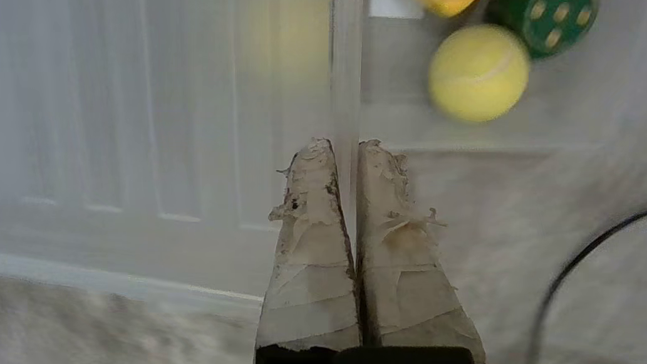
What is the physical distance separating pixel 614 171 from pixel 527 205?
0.08 meters

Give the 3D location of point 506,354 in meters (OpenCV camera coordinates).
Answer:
(0.202, 0.191, 0.453)

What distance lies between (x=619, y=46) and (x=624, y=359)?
0.36m

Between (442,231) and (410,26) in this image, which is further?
(442,231)

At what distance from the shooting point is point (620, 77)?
1.096 feet

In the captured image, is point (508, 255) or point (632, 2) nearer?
point (632, 2)

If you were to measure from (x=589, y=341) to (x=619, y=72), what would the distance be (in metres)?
0.30

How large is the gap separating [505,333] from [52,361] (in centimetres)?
48.5

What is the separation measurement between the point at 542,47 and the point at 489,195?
138 millimetres

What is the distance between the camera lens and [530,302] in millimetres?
424

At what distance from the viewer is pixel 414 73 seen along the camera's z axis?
0.32m

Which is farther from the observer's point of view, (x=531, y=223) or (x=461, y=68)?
(x=531, y=223)

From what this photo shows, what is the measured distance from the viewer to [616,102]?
1.123ft

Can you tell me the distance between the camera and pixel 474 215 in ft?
1.23

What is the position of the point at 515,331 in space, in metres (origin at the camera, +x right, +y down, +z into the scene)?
(0.206, 0.161, 0.439)

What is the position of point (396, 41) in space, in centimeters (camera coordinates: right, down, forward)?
(5.5, -10.6, 30.7)

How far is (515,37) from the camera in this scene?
0.28 metres

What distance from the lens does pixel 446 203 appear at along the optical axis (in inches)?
14.53

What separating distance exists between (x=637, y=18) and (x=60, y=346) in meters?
0.60

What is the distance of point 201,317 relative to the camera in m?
0.40

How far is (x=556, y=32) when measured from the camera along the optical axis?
0.897 feet
